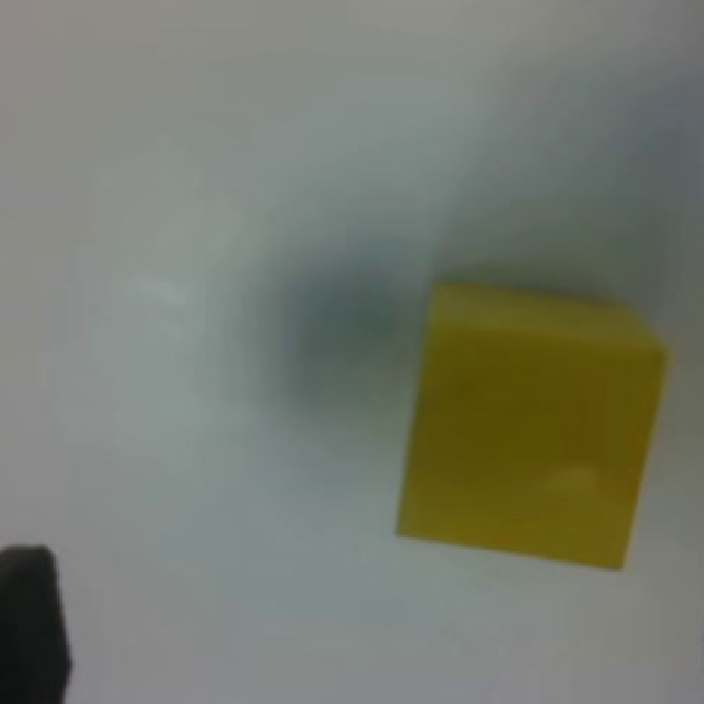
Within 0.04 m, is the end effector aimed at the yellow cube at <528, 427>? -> yes
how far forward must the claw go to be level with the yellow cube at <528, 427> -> ~0.026 m
